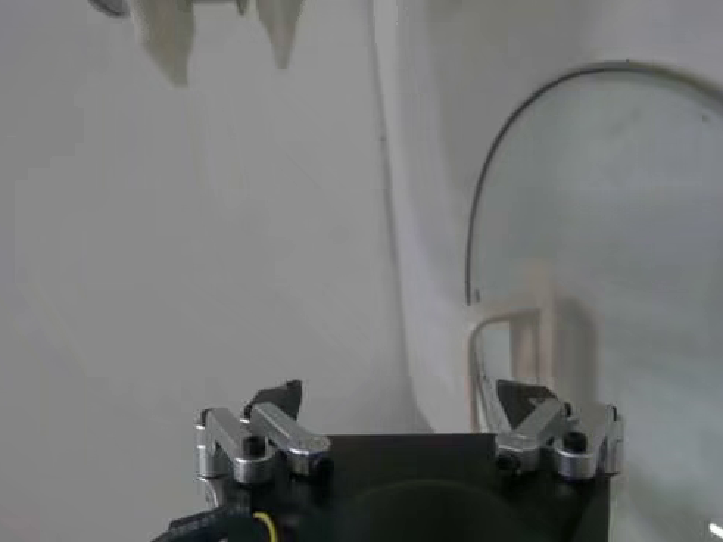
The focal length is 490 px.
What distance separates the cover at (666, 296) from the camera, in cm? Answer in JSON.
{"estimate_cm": 19.6}

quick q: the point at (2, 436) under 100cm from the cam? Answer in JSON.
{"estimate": true}

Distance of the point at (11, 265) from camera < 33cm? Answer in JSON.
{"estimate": false}

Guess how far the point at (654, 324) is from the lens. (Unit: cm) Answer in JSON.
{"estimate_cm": 20.4}

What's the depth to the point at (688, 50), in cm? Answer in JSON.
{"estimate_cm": 16.8}

